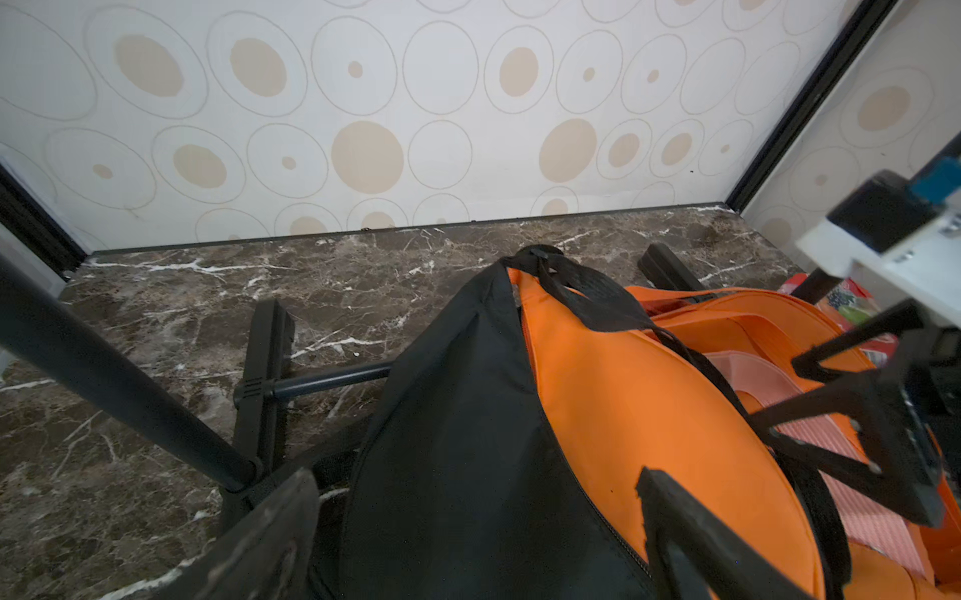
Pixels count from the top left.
1. Where does the pink strap sit, left or right, with respect to the gripper?
For the pink strap, it's right.
2. what's the forward distance to the pink strap from the fingertips along the tool axis
Estimated 89 millimeters.
